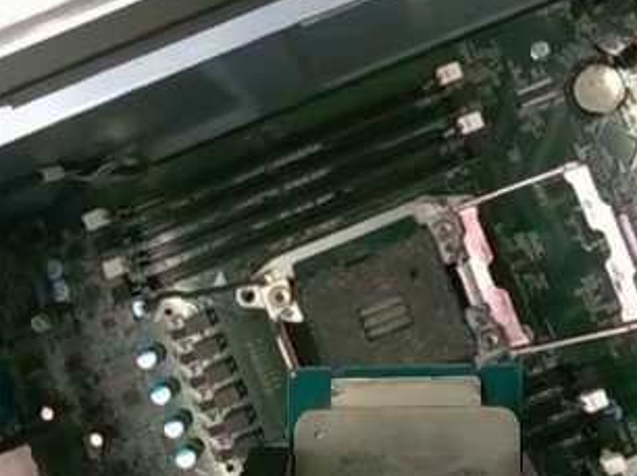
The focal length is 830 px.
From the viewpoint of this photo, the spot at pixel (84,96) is 18.8 centimeters away.
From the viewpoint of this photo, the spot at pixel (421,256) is 32.6 centimeters away.
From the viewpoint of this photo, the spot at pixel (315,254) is 33.0 centimeters away.
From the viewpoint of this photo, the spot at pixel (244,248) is 33.3 centimeters away.
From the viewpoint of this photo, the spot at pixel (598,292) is 32.5 centimeters away.
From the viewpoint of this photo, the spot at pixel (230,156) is 33.3 centimeters away.
